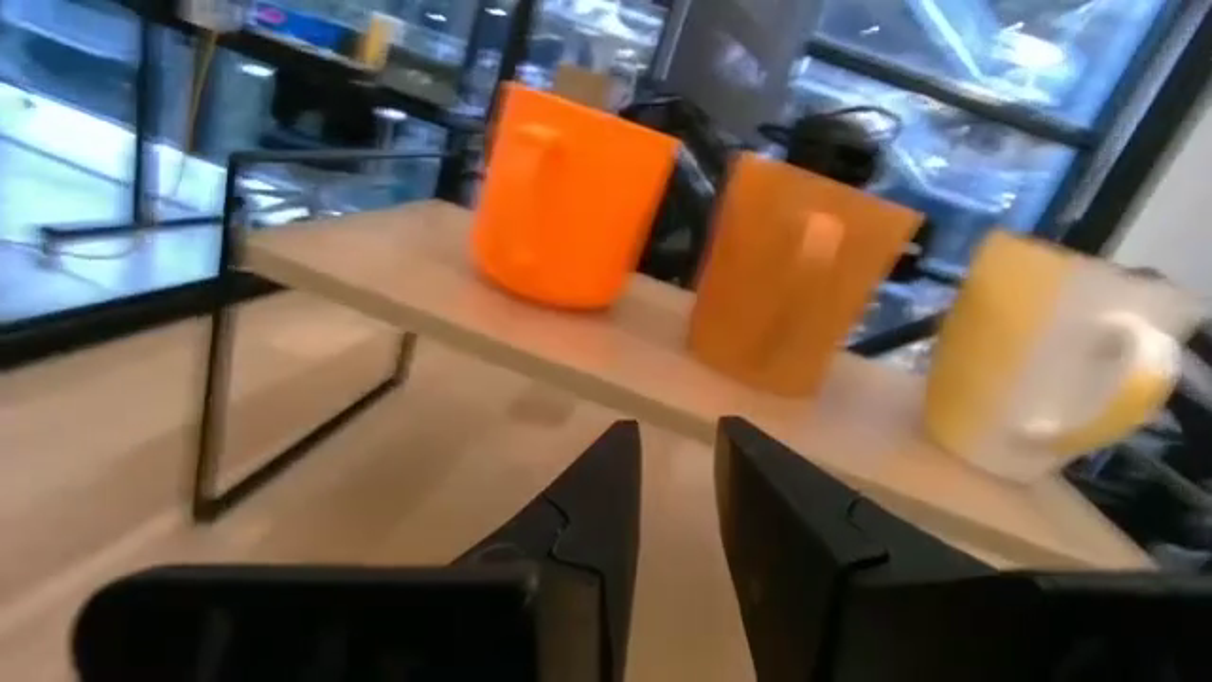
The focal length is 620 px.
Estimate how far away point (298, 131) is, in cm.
275.4
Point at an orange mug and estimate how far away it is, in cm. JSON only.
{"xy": [567, 199], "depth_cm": 26.0}
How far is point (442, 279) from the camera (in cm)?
28.3
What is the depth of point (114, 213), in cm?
247.0
